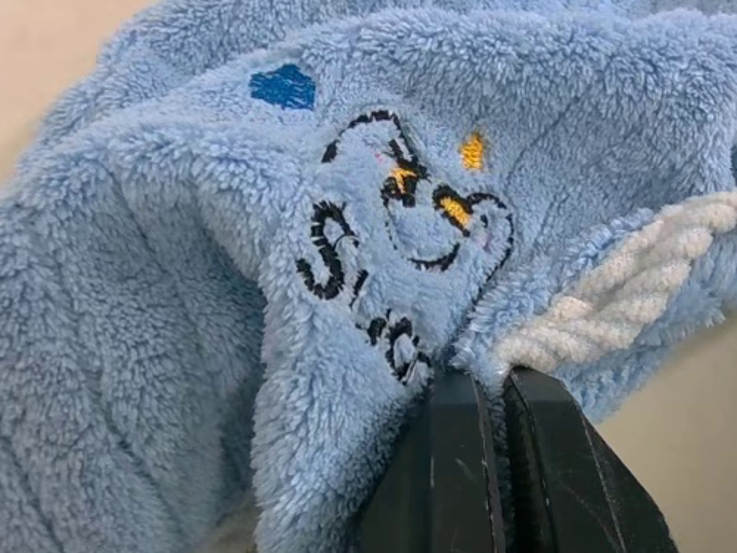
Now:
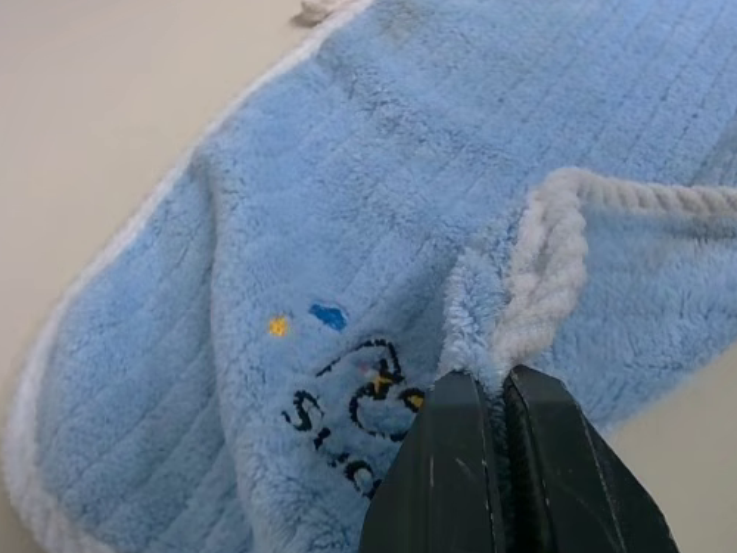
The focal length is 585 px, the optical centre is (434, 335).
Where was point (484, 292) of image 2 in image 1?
moved
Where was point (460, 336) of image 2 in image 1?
moved
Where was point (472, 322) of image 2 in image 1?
moved
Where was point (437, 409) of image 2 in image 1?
on the gripper
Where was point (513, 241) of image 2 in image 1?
moved
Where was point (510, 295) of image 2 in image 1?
moved
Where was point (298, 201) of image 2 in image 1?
out of view
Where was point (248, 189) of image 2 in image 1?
out of view
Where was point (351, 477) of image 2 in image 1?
moved
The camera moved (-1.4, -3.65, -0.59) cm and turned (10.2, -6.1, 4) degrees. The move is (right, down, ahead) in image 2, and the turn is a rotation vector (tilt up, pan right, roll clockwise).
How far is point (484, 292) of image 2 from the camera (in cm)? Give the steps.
In image 1: it moved, so can't triangulate
Depth by eye ≈ 9.9 cm
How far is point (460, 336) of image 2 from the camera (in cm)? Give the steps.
In image 1: it moved, so can't triangulate
Depth by eye ≈ 9.3 cm
